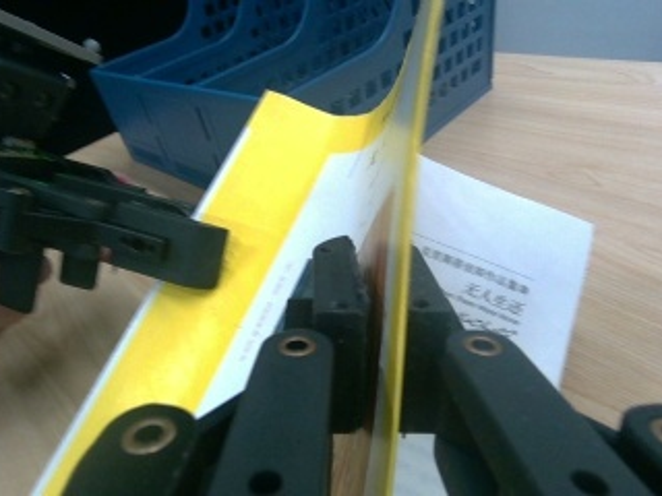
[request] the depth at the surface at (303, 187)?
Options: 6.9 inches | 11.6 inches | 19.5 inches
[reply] 6.9 inches
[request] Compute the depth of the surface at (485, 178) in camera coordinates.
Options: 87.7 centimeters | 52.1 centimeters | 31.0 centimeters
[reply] 31.0 centimeters
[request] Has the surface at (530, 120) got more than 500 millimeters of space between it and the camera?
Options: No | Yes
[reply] No
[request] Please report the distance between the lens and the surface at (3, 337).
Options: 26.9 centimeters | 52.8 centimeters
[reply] 26.9 centimeters
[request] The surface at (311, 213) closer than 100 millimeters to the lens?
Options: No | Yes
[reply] No
